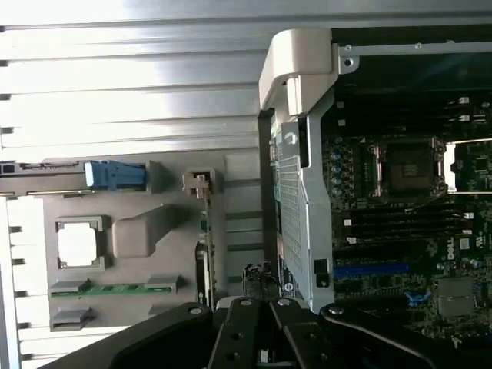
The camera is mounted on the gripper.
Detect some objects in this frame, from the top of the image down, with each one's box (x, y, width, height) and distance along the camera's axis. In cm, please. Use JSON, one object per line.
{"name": "computer motherboard", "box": [322, 91, 170, 256], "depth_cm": 36.0}
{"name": "gray parts tray", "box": [43, 151, 183, 178], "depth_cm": 36.8}
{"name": "blue plastic latch device", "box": [84, 161, 62, 30], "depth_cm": 23.4}
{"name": "green expansion card", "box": [50, 284, 122, 14], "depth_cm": 34.8}
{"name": "blue plastic latch device", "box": [404, 290, 28, 17], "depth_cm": 35.2}

